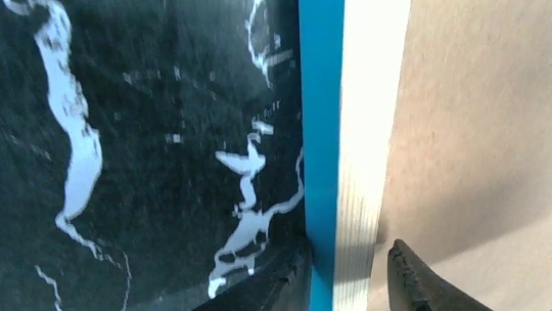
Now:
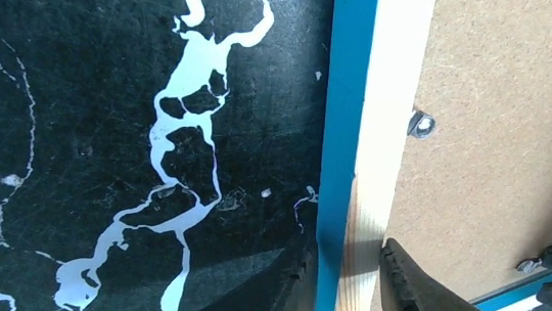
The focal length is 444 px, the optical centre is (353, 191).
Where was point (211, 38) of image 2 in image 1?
[259, 213]
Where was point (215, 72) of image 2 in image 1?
[260, 231]
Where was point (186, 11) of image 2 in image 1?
[243, 202]
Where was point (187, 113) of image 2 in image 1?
[237, 259]
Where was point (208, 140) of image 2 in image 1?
[250, 272]
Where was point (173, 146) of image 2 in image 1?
[225, 281]
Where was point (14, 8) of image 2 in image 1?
[126, 227]
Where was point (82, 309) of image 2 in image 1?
out of view
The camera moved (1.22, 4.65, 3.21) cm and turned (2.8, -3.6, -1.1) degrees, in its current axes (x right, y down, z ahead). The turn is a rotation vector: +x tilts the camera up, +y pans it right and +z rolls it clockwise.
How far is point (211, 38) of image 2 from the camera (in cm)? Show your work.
In image 1: (259, 213)
Lens distortion: small
Without the rotation = (259, 213) rotated by (-2.8, 3.6, 1.1) degrees = (287, 233)
Parallax in y = 233 - 38 = 195 px
Pixels from centre = 233 - 191 = 42 px
Depth = (focal length · move down - pixels from centre · move ahead) / parallax = (444 · 4.65 - 42 · 3.21) / 195 = (2064.6 - 134.82) / 195 = 1929.78 / 195 = 9.9 cm
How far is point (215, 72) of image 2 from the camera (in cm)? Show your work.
In image 1: (260, 231)
Lens distortion: small
Without the rotation = (260, 231) rotated by (-2.8, 3.6, 1.1) degrees = (287, 251)
Parallax in y = 251 - 72 = 179 px
Pixels from centre = 251 - 191 = 60 px
Depth = (focal length · move down - pixels from centre · move ahead) / parallax = (444 · 4.65 - 60 · 3.21) / 179 = (2064.6 - 192.6) / 179 = 1872 / 179 = 10.5 cm
